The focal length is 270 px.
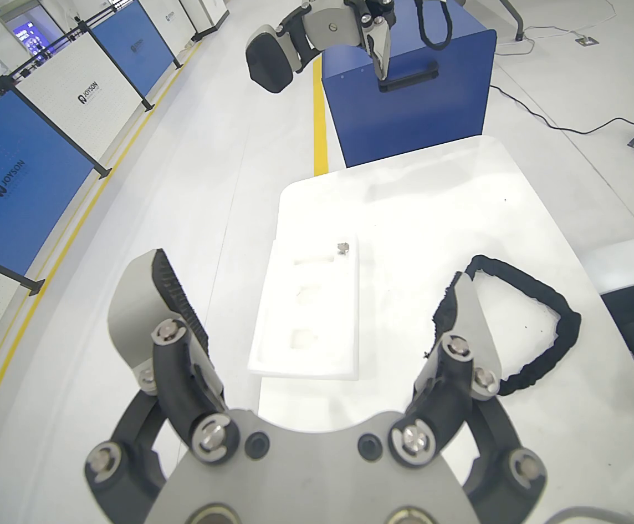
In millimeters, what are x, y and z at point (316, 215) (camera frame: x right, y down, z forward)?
(-1, -125, 708)

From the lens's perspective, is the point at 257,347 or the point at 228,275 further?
the point at 228,275

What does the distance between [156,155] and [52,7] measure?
367.6 centimetres

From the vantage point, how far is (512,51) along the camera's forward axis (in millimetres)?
1826

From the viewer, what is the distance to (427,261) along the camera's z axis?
1.768 ft

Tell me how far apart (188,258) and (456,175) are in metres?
1.58

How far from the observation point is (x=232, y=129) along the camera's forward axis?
2435 millimetres

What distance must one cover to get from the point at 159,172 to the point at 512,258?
282.0 centimetres

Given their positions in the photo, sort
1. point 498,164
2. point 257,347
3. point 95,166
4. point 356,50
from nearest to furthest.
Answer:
point 257,347
point 498,164
point 356,50
point 95,166

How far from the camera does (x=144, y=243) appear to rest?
192.3cm

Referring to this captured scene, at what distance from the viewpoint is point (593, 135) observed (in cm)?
125.6

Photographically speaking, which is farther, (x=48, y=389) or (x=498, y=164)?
(x=48, y=389)

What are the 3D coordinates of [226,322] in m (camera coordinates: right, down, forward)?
(-0.459, 0.309, 1.346)

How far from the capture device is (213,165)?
219.3cm

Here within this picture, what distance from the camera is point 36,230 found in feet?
7.14

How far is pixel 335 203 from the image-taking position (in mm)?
707

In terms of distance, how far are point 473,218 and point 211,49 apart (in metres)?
5.48

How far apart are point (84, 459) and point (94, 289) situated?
1110 millimetres

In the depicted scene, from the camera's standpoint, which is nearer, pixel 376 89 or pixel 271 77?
pixel 271 77

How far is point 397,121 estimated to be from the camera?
2.352ft

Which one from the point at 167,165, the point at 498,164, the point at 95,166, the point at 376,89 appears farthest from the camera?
the point at 95,166

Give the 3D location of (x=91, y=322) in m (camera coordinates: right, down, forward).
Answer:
(-1.468, 0.396, 1.657)

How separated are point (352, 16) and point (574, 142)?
1.70 metres
